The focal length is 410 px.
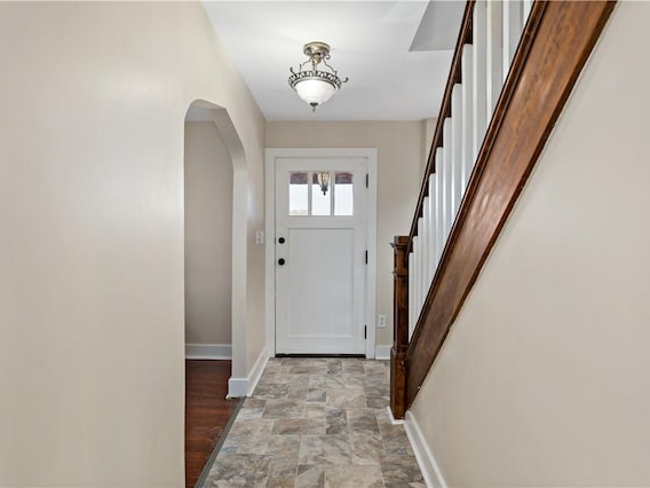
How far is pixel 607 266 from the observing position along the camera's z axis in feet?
2.42

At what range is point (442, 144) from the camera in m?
1.87

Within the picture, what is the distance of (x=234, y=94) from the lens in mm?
2503

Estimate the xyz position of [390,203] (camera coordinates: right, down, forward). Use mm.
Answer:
(601, -372, 3788)

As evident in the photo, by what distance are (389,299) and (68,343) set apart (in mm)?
3165

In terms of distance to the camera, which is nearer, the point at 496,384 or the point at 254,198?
the point at 496,384

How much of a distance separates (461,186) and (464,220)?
6.9 inches

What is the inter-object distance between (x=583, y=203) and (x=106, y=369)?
1.17 m

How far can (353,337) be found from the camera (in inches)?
151

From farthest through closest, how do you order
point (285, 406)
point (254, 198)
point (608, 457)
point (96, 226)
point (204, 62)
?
point (254, 198) → point (285, 406) → point (204, 62) → point (96, 226) → point (608, 457)

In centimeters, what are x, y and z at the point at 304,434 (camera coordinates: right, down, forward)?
(-11, 108, 235)

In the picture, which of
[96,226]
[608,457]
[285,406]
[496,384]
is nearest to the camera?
[608,457]

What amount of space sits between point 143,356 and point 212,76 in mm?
1397

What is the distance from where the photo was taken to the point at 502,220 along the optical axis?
1152 mm

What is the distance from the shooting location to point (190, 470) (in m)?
2.00

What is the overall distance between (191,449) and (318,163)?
2.50 metres

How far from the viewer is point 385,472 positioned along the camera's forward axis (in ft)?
6.56

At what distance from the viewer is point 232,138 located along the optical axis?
2.64 m

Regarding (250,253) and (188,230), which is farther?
(188,230)

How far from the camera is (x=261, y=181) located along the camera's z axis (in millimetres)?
3570

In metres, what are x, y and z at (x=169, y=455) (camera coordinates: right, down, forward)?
(-0.58, 0.78, 1.52)

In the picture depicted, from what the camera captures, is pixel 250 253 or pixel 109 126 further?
pixel 250 253

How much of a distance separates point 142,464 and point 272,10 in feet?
6.26
